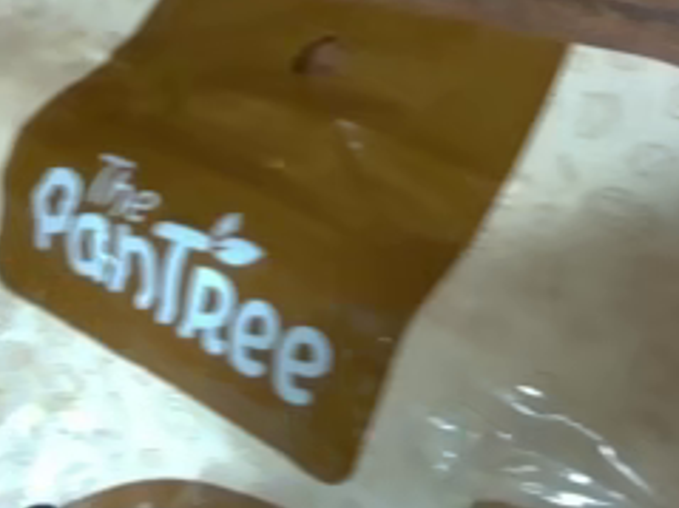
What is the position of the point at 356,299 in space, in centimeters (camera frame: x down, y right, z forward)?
(0.5, 0.2, 11.0)

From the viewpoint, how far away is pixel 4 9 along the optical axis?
161 mm

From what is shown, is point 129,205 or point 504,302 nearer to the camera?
point 504,302

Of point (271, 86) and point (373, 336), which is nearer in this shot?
point (373, 336)

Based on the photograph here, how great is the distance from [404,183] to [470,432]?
0.033 metres

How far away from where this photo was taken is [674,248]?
10.4 cm

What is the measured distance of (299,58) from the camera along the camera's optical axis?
134 millimetres

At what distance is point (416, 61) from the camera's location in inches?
5.04

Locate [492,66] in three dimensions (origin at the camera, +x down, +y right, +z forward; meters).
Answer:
(-0.025, 0.020, 0.123)

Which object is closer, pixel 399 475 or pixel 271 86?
pixel 399 475

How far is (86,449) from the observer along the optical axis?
12.9 cm

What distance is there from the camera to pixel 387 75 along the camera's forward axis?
0.419 feet

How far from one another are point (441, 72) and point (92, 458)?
0.072m

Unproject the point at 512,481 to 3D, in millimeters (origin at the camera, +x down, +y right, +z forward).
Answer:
(24, 18, 101)

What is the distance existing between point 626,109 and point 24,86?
0.092m

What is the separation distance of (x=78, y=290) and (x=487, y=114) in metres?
0.062

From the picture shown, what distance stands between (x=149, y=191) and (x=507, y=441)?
5.9cm

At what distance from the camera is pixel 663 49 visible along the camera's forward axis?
11.7 cm

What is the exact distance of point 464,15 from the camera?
130mm

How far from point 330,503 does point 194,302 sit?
3.1cm

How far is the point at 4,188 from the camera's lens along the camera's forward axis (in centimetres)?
13.9
